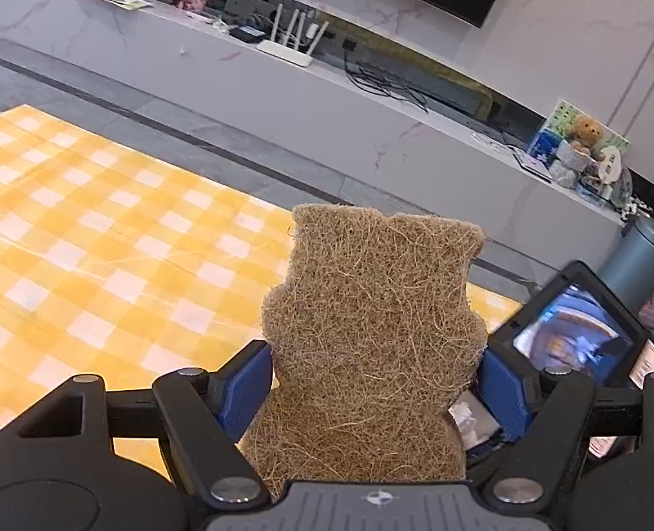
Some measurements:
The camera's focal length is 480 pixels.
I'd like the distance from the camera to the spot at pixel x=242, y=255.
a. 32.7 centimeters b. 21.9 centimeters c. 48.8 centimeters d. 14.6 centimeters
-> c
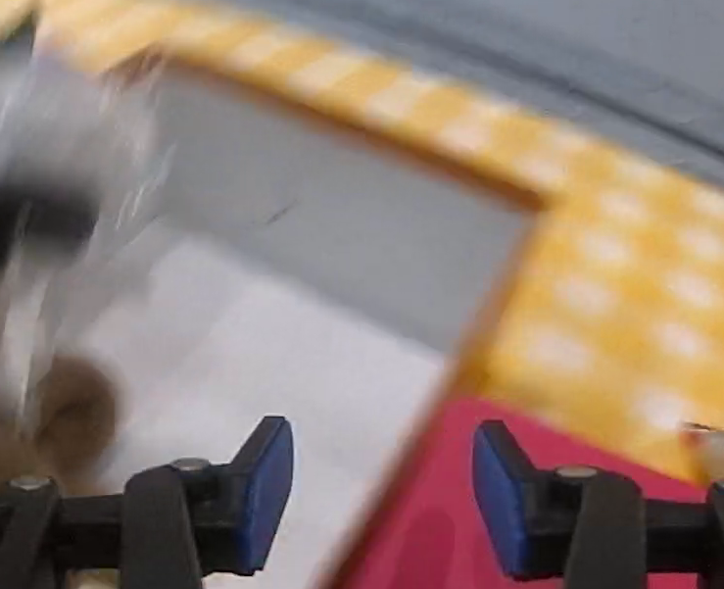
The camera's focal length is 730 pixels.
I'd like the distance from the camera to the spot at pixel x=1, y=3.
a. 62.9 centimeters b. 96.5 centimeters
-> a
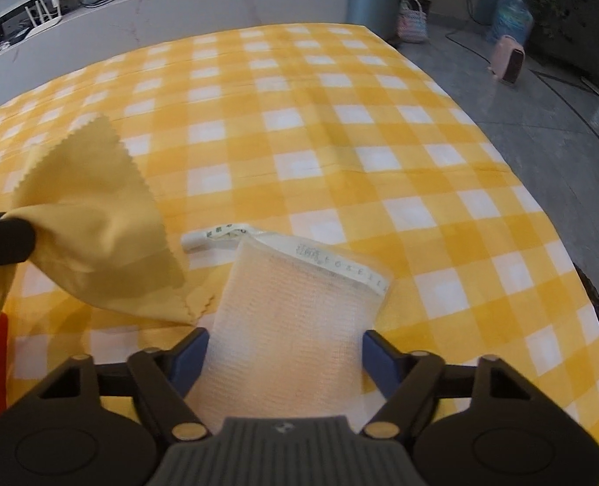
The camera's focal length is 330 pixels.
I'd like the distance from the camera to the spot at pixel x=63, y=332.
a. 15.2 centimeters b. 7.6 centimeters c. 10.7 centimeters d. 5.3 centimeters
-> a
